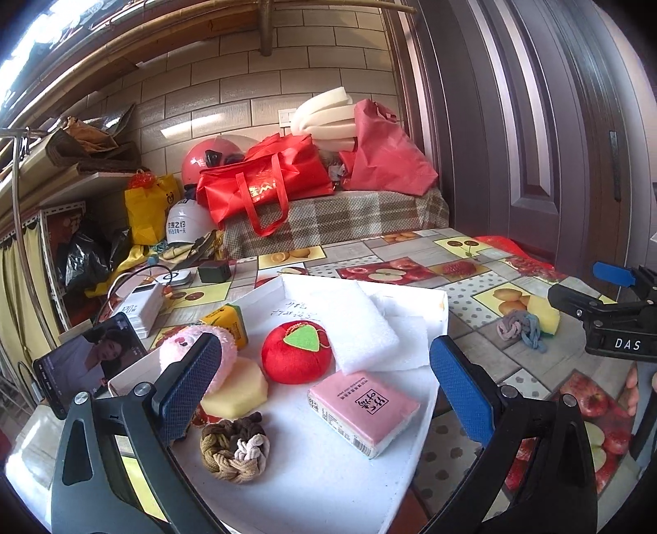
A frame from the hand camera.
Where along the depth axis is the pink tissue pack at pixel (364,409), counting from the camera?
~154mm
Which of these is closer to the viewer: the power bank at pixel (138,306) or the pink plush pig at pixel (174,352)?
the pink plush pig
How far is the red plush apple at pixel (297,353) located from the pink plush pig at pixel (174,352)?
~102mm
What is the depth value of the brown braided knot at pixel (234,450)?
~137mm
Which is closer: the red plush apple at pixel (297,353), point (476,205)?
the red plush apple at pixel (297,353)
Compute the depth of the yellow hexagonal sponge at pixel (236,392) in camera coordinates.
~180mm
